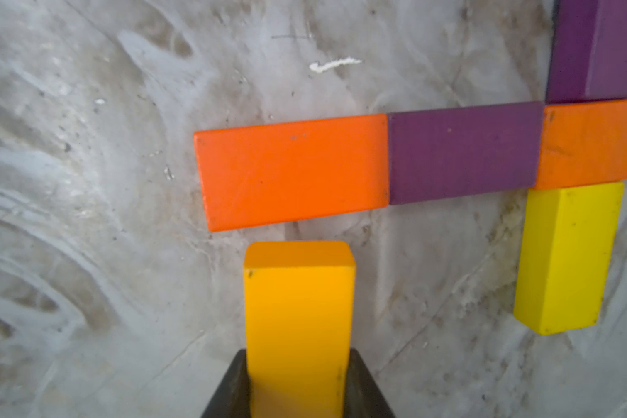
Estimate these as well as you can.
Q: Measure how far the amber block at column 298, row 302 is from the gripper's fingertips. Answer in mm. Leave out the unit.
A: 34
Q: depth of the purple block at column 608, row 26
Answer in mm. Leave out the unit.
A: 94
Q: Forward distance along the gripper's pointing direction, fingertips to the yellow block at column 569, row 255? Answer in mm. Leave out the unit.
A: 31
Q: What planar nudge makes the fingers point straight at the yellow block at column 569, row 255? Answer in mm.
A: right: 110 / up: 20
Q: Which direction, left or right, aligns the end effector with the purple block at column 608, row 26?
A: right
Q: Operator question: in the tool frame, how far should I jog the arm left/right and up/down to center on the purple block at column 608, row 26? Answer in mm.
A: right: 104 / up: 96
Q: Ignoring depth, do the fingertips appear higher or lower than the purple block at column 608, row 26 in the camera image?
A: lower
